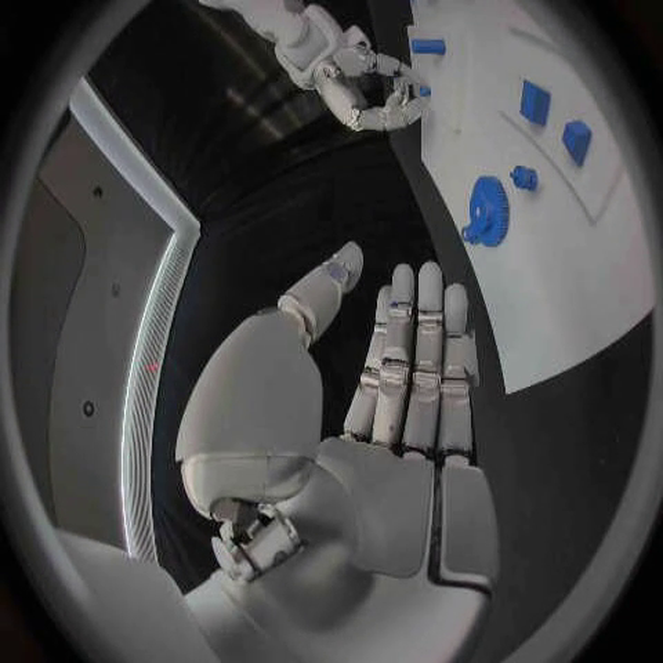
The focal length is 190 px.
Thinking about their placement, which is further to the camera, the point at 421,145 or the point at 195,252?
the point at 195,252

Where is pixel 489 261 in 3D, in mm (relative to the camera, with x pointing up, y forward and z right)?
(67, 167, 184)

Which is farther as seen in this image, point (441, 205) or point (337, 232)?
point (337, 232)

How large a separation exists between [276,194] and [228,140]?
0.45 meters

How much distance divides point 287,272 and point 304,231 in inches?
7.90

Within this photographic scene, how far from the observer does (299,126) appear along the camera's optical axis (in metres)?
0.85

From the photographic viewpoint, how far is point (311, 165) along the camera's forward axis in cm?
106.0

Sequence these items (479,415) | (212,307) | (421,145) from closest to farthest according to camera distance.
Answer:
(479,415) < (421,145) < (212,307)

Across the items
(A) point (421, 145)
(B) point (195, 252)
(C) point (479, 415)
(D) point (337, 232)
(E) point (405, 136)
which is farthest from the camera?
(B) point (195, 252)

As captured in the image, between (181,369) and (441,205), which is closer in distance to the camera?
(441,205)

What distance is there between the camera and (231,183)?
1106mm

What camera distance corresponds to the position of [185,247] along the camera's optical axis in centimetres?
125.9

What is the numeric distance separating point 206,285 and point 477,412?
140.8cm

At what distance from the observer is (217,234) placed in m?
1.22

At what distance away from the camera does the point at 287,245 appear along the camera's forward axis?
2.872 feet

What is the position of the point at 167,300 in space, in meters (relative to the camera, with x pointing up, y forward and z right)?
(0.203, 1.110, -1.312)

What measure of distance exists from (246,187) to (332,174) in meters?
0.71

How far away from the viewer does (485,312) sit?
0.662 feet

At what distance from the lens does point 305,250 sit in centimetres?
81.8

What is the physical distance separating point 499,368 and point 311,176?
4.036ft

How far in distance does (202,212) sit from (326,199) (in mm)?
1263

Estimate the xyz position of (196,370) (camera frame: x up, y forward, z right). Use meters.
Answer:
(-0.171, 0.861, -0.766)

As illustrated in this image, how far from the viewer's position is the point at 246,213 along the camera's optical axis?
1.14 meters
